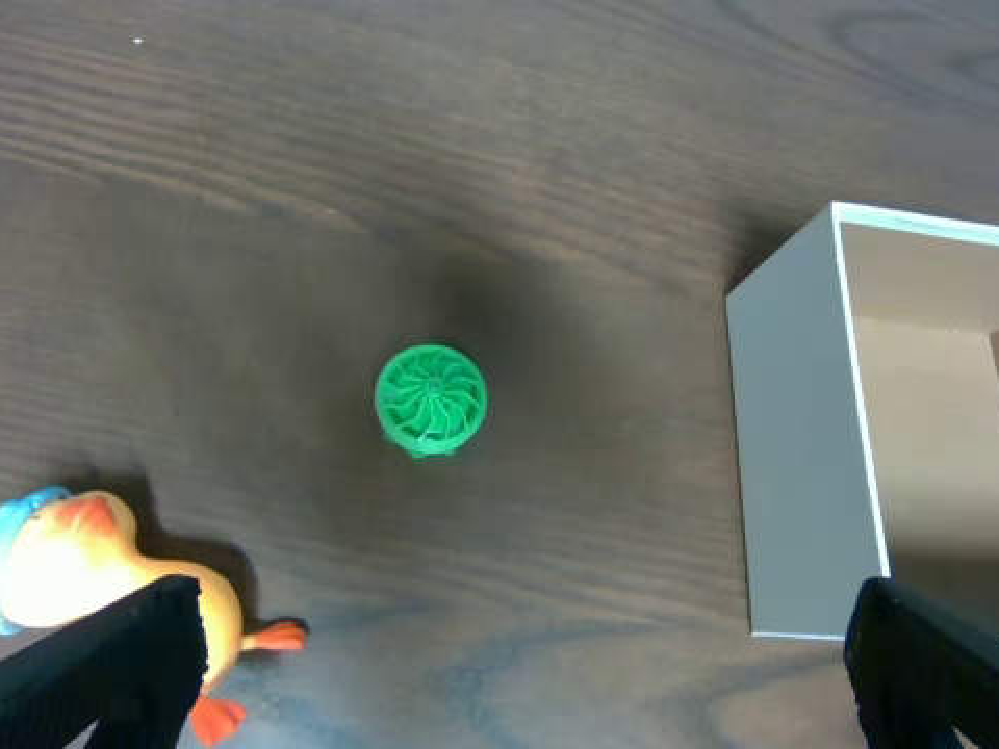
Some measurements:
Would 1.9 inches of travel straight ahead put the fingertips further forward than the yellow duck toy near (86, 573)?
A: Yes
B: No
B
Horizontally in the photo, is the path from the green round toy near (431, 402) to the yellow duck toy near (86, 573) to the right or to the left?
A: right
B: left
B
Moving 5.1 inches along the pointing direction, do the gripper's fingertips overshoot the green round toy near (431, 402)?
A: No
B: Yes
A
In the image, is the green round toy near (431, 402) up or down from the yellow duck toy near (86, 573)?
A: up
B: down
A
